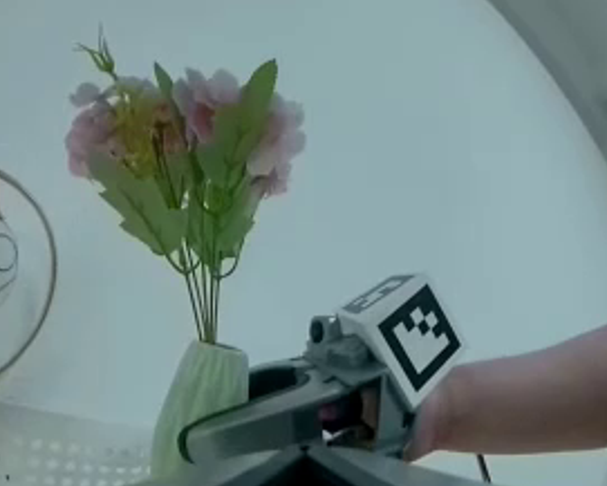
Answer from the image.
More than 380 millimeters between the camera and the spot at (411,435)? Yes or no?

No

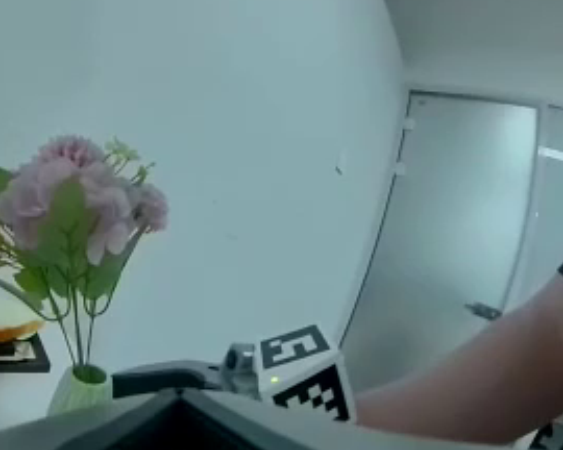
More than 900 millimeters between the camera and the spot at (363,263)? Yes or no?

Yes

